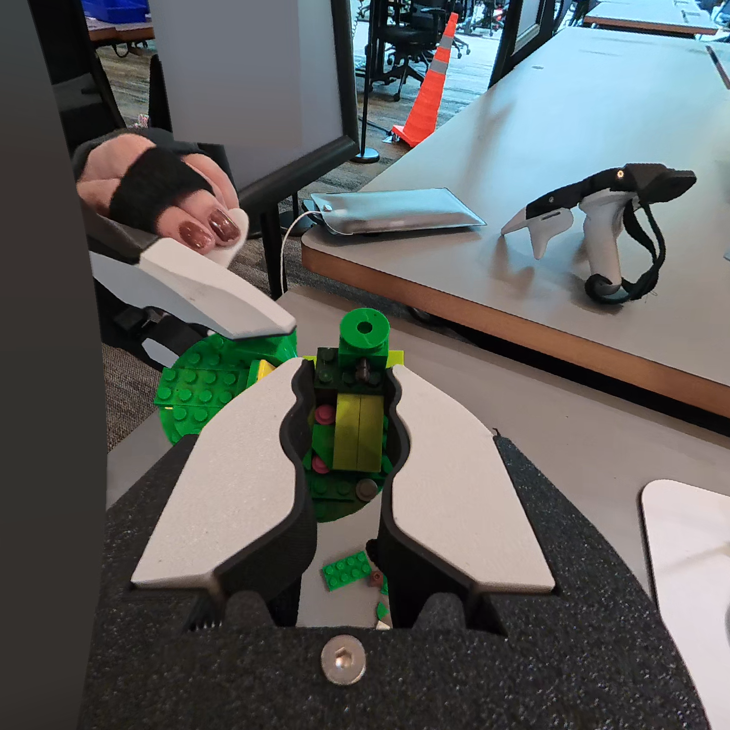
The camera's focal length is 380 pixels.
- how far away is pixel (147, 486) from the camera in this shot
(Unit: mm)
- 74 millimetres.
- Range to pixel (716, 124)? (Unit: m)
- 0.939 metres.
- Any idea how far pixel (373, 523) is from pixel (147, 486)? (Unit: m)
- 0.234 metres.
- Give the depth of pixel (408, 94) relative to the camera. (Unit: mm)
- 4044 millimetres.
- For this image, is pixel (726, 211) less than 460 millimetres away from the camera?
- No.
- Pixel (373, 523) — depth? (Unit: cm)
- 28.2 centimetres.
